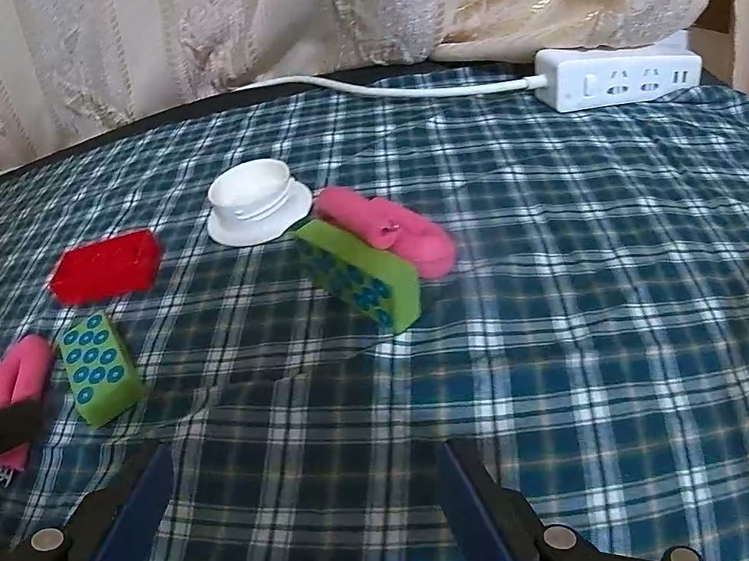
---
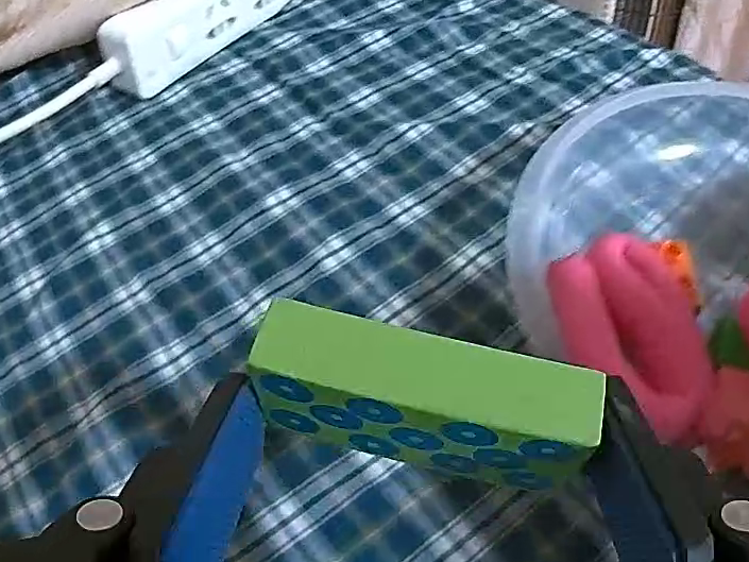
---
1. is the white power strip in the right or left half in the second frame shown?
left
